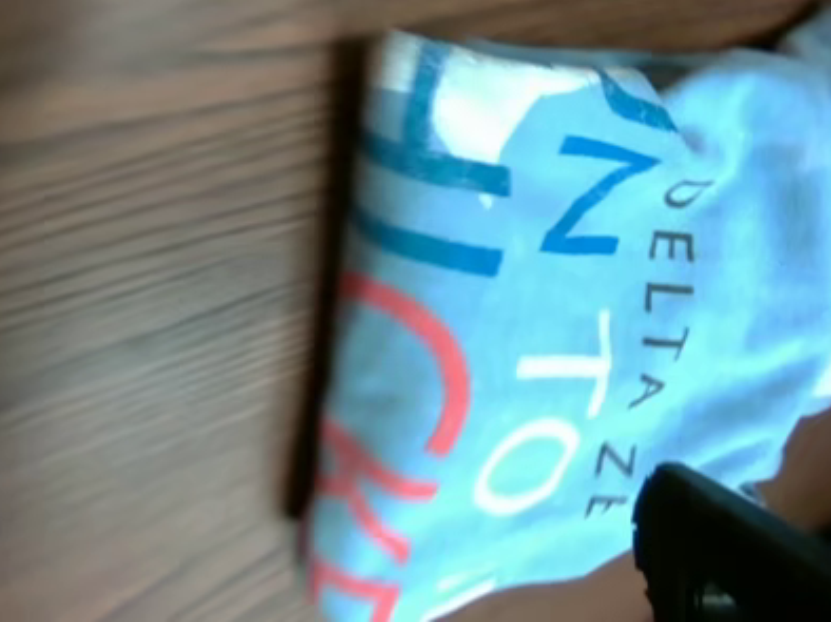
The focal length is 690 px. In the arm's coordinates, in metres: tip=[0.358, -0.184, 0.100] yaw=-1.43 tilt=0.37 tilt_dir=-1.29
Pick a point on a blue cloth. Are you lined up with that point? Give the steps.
Blue cloth: at (631, 209)
Where the gripper would land: (175, 222)
Offset right in the image ≈ 0.115 m
Offset up in the image ≈ 0.006 m
Image right, in the arm's axes = (cos(yaw), sin(yaw)) = (cos(-1.43), sin(-1.43)) = (0.140, -0.990)
Image up, in the arm's axes = (-sin(yaw), cos(yaw)) = (0.990, 0.140)
Move = offset right × image right + offset up × image up = 0.115 × (0.140, -0.990) + 0.006 × (0.990, 0.140) = (0.022, -0.113) m
New position = tip + move = (0.358, -0.184) + (0.022, -0.113) = (0.380, -0.297) m
Length of the move = √(0.022² + (-0.113)²) = 0.115 m
Lined up (within 0.02 m)? 0.115 ≥ 0.02, so no
